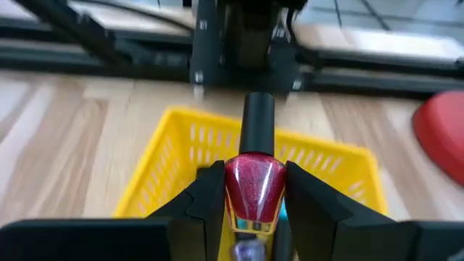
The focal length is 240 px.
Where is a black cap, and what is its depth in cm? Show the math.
Position in the image: (257, 136)
Edges: (242, 122), (273, 124)
Span in pixels = sqrt((273 - 242)**2 + (124 - 122)**2) = 31 px
Actual span ~ 1.4 cm
Depth = focal length * actual span / span in pixels = 240 * 1.4 / 31 = 10.8 cm
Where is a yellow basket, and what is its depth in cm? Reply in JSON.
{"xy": [196, 138], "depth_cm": 18.4}
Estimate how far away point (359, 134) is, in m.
0.257
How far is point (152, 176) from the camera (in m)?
0.152
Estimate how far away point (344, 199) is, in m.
0.069
